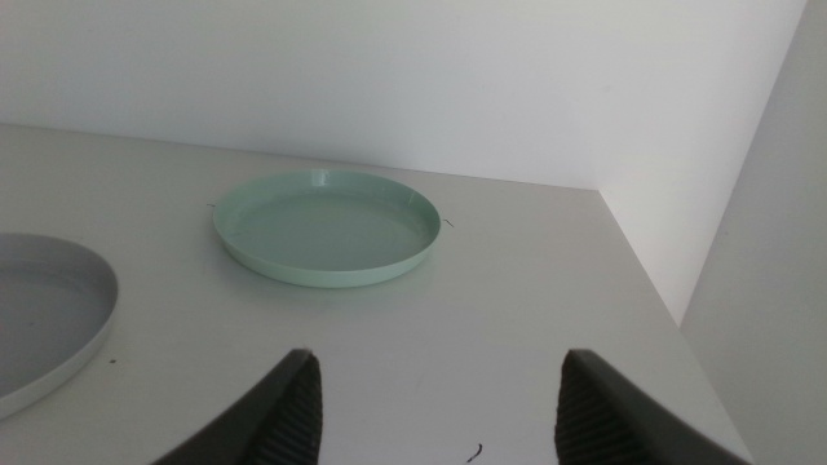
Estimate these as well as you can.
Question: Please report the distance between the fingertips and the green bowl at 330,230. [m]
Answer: It measures 0.385 m.

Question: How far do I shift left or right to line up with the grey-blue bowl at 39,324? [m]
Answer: 0.233 m to the left.

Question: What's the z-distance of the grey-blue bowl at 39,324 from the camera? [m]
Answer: 0.354 m, roughly.

